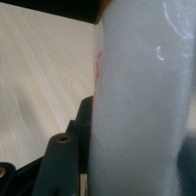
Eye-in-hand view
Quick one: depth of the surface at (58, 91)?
27.7 cm.
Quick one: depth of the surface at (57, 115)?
23.6 cm.
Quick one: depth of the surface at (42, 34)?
43.6 cm.
